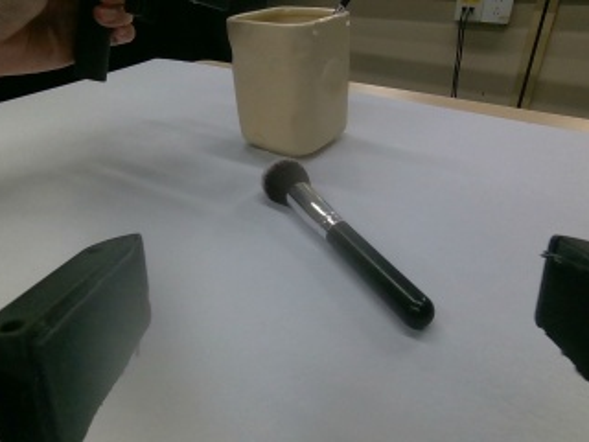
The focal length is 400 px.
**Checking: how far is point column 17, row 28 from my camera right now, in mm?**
281 mm

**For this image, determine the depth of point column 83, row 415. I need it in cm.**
6.6 cm

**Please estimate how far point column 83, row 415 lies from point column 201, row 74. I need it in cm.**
59.2 cm

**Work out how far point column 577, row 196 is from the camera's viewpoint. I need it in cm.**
28.1 cm

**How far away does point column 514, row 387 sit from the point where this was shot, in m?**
0.167 m

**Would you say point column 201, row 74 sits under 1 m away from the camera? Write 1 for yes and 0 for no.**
1

